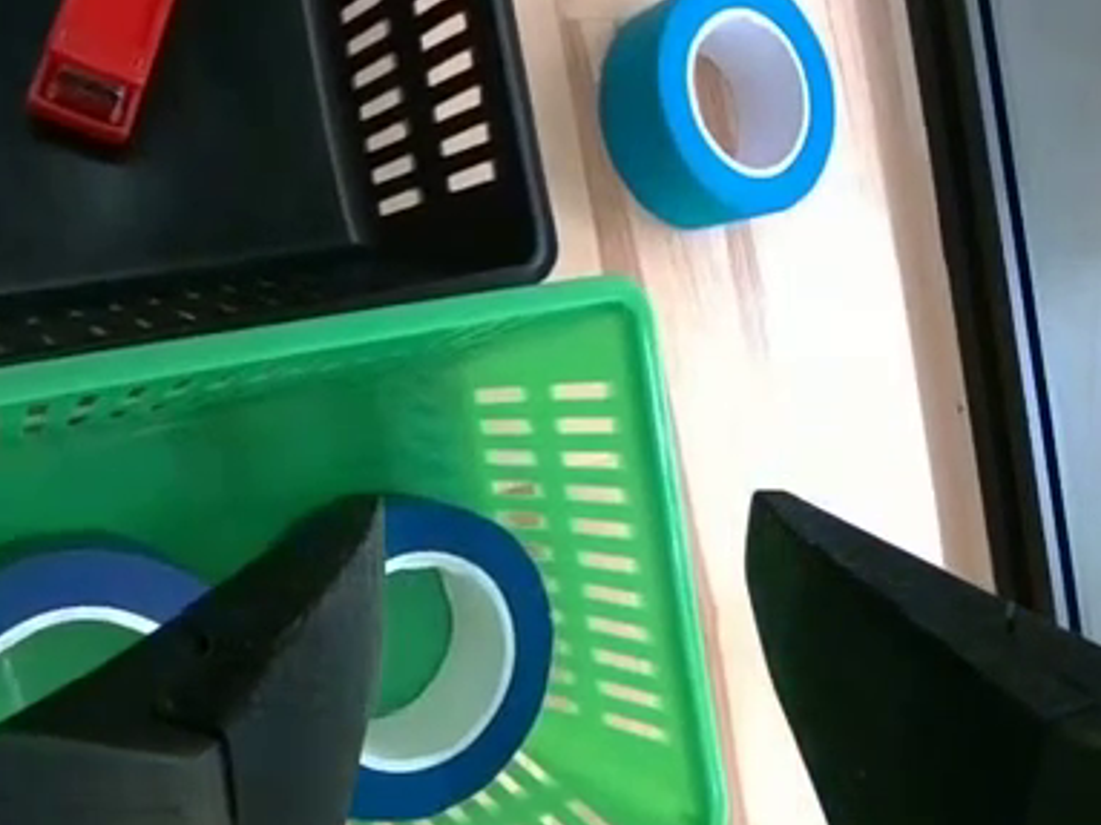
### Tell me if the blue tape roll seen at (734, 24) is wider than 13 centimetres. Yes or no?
no

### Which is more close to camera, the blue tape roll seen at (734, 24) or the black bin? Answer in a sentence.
I'd say the black bin.

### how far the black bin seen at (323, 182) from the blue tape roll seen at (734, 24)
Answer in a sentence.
It's about 11.6 centimetres.

